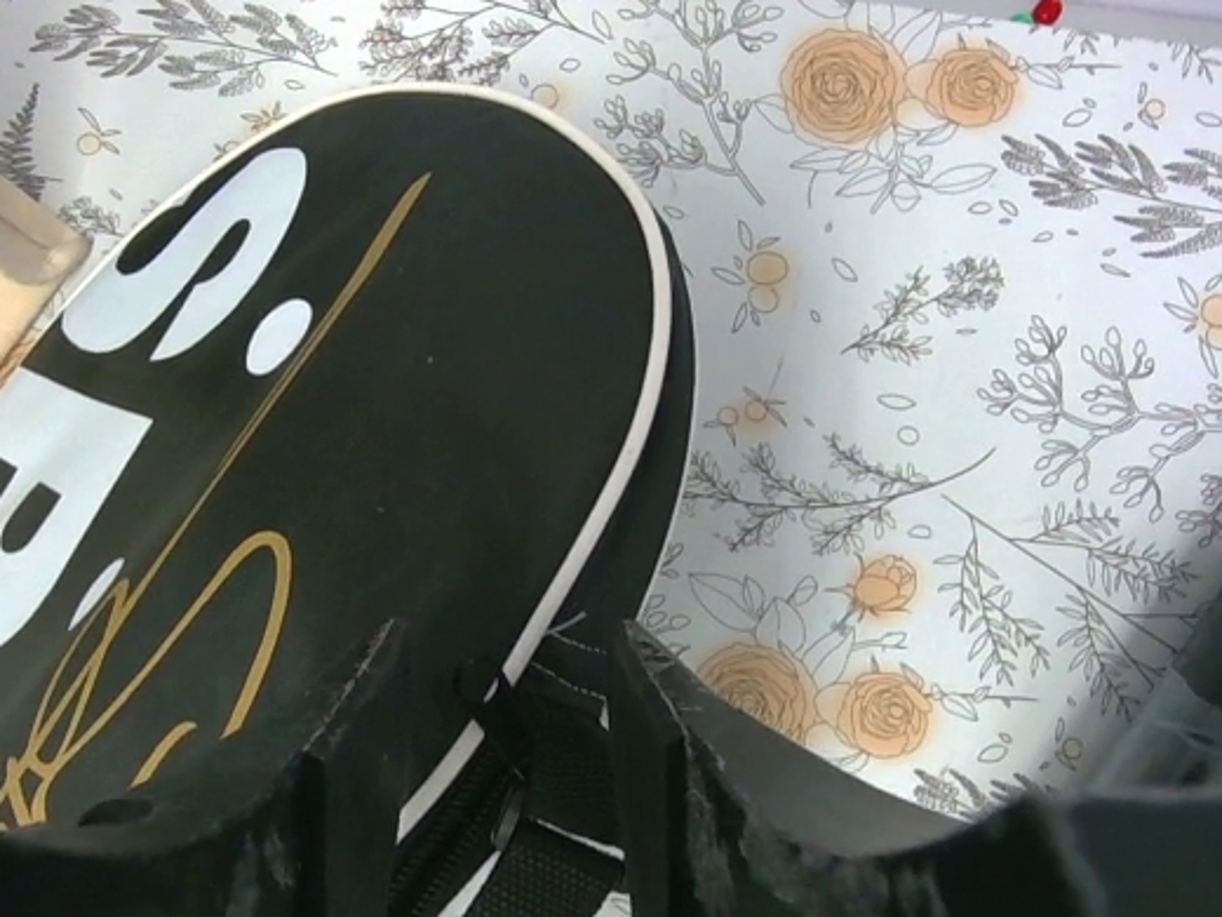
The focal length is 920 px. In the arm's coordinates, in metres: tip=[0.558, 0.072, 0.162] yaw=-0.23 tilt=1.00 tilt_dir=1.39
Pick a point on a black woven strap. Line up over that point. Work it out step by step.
Black woven strap: pixel (546, 887)
Where the gripper would land: (501, 647)
Offset right in the picture ≈ 0.006 m
Offset up in the picture ≈ -0.040 m
Picture right, in the arm's axes = (cos(yaw), sin(yaw)) = (cos(-0.23), sin(-0.23)) = (0.974, -0.228)
Picture up, in the arm's axes = (-sin(yaw), cos(yaw)) = (0.228, 0.974)
Move = offset right · picture right + offset up · picture up = 0.006 · (0.974, -0.228) + (-0.040) · (0.228, 0.974) = (-0.003, -0.040) m
Goal = tip + move = (0.558, 0.072) + (-0.003, -0.040) = (0.555, 0.032) m
Distance to move = √((-0.003)² + (-0.040)²) = 0.040 m
Lined up before the move (within 0.02 m)? 0.040 ≥ 0.02, so no
